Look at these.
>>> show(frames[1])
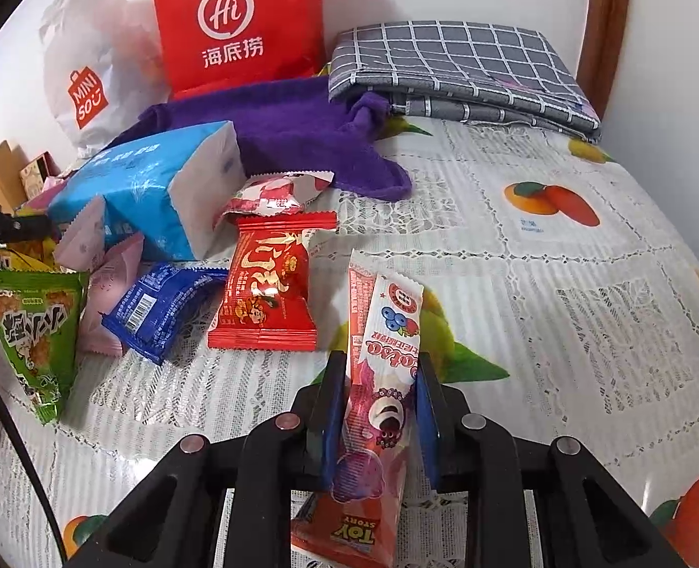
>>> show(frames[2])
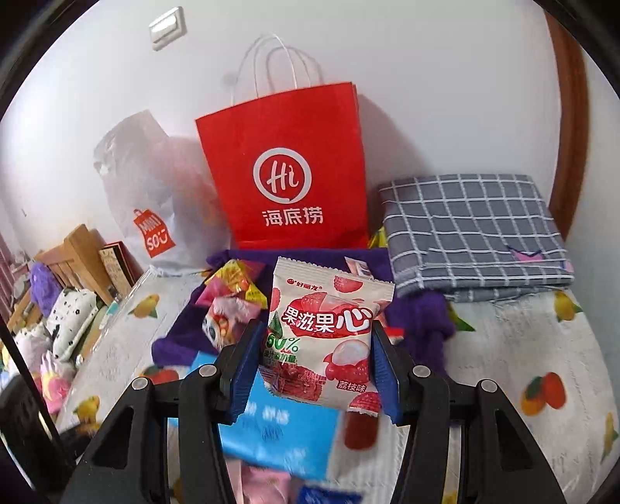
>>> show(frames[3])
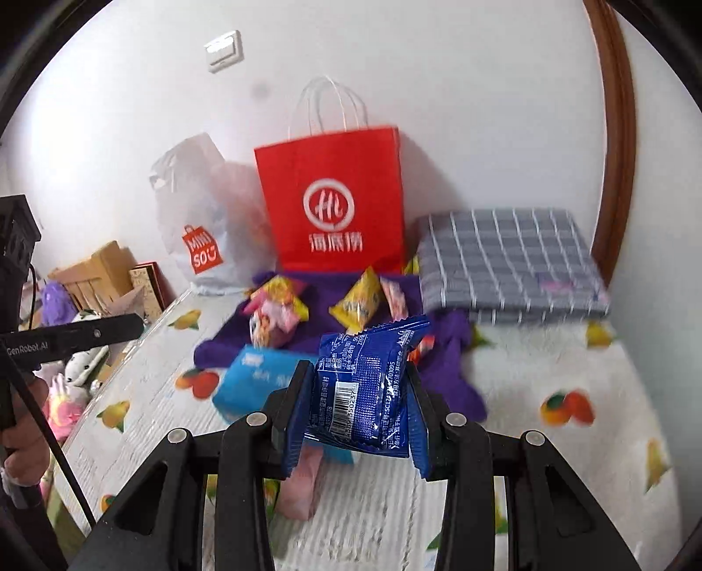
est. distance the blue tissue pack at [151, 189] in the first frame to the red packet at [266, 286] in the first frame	3.5 inches
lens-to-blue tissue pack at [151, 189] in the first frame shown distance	5.5 inches
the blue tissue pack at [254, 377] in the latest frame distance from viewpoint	10.0 inches
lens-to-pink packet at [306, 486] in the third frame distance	7.7 inches
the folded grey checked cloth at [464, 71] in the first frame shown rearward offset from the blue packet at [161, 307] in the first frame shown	6.4 inches
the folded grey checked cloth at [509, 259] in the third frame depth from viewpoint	15.7 inches
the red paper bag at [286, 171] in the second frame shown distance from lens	12.0 inches
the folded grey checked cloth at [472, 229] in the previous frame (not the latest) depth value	12.1 inches
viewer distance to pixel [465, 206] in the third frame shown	18.6 inches
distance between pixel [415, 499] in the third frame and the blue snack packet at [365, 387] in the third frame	6.9 inches
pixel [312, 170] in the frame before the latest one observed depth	11.8 inches
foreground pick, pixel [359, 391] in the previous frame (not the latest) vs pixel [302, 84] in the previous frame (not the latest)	Pixel [359, 391] in the previous frame (not the latest)
